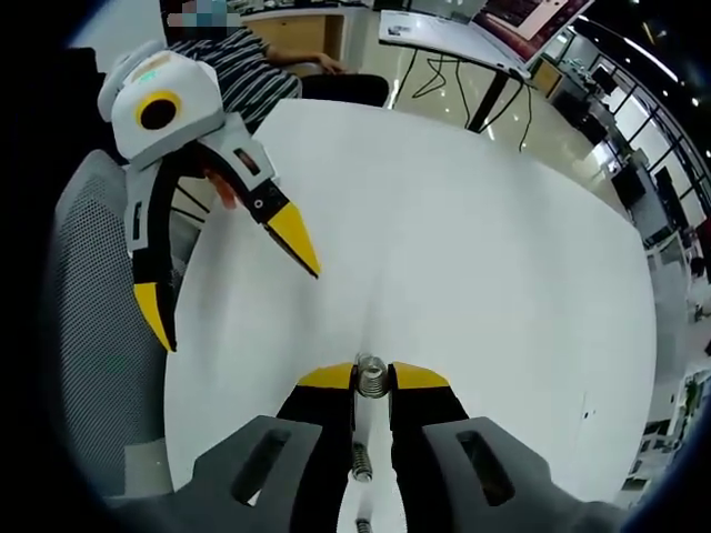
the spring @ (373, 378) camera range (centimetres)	10.7
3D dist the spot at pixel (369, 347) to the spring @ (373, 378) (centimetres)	10.2
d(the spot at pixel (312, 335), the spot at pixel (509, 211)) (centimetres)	30.7
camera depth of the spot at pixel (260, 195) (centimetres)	13.6
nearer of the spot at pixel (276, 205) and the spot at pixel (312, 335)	spot at pixel (276, 205)
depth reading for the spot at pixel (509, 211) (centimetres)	29.3
